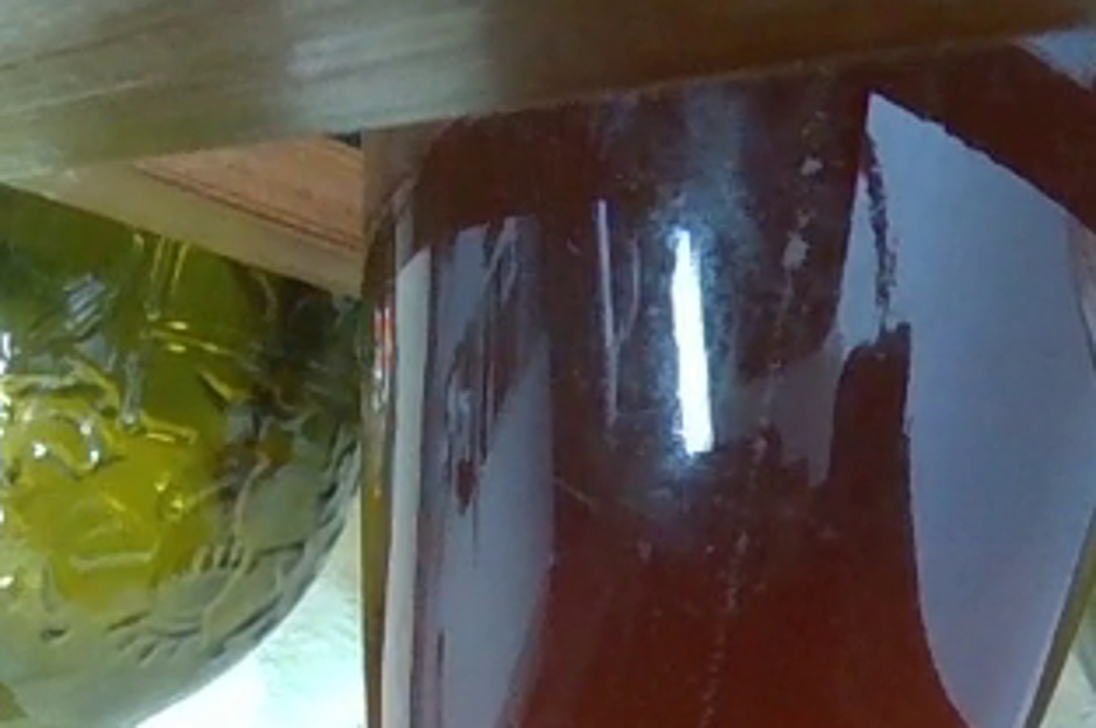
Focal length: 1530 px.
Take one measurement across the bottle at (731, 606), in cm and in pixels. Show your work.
True size: about 4.6 cm
Edge pixels: (364, 604), (1072, 609)
Apparent size = sqrt((1072 - 364)^2 + (609 - 604)^2) = 708 px
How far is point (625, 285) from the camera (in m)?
0.084
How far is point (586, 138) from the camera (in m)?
0.082
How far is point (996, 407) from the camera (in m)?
0.088
